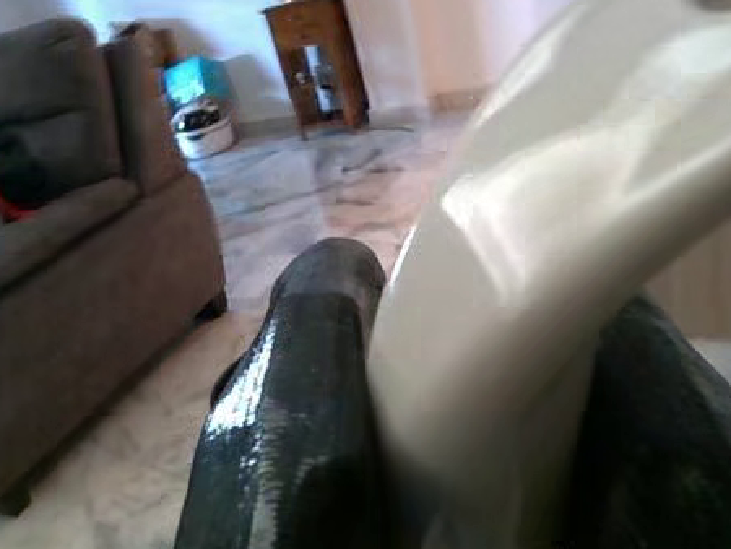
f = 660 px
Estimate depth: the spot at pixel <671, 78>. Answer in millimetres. 79 mm
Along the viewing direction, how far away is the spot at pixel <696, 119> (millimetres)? 73 mm
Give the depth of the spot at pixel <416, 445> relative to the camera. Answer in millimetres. 67 mm
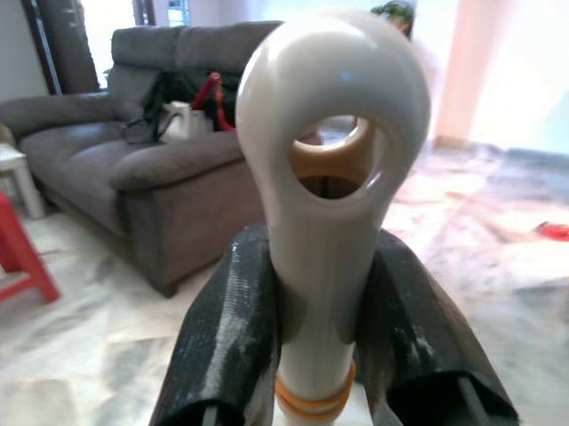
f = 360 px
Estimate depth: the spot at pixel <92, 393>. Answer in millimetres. 944 mm
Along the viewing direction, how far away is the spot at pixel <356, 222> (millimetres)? 63 mm
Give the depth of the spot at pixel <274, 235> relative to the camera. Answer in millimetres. 69 mm
